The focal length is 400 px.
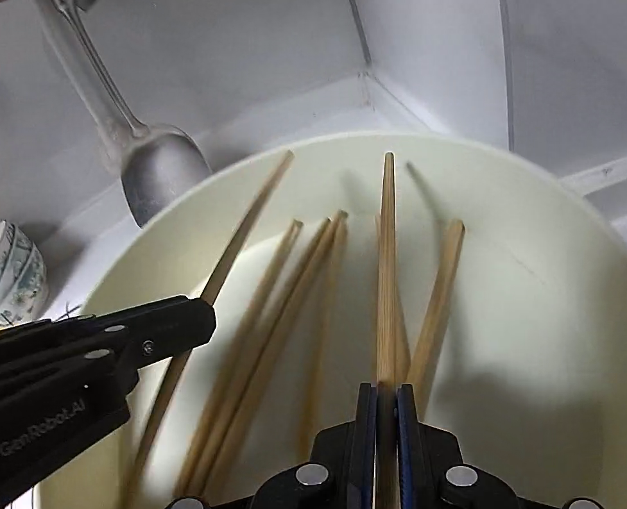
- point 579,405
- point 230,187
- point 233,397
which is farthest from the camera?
point 230,187

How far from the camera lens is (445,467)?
0.246 feet

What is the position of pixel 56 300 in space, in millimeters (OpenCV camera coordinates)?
(-313, 42, 400)

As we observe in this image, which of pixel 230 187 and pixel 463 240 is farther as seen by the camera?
pixel 230 187

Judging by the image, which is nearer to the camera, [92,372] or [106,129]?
[92,372]

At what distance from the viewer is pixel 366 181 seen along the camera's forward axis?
0.762 ft

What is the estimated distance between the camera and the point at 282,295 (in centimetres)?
22.7

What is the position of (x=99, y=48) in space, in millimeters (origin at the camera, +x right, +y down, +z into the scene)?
(-222, -211, 315)

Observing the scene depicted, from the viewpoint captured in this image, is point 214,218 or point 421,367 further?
point 214,218

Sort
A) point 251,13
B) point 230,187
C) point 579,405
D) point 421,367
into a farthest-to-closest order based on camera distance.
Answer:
point 251,13, point 230,187, point 421,367, point 579,405

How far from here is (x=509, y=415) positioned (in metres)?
0.140

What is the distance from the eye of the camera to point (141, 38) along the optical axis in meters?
0.324

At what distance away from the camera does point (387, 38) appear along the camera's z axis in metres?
0.300

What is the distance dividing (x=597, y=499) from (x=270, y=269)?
0.706 feet

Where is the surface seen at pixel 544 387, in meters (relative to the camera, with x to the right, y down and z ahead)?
(0.098, 0.056, 0.141)

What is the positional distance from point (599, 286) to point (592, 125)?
104 mm

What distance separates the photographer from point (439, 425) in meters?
0.150

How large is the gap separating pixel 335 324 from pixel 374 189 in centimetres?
8.5

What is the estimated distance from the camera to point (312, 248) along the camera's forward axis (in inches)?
9.56

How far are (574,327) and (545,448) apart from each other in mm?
59

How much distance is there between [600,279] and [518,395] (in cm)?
6.1

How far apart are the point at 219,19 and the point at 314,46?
10.3 cm

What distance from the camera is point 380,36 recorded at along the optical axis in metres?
0.317
